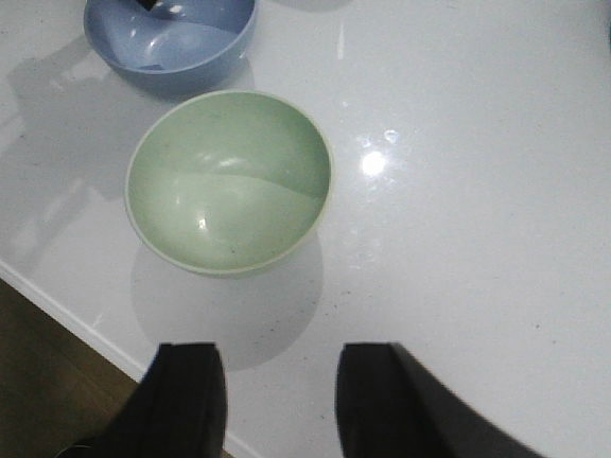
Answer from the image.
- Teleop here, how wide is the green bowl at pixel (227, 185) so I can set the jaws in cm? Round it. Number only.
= 13
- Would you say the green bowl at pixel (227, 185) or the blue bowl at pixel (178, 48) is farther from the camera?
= blue bowl
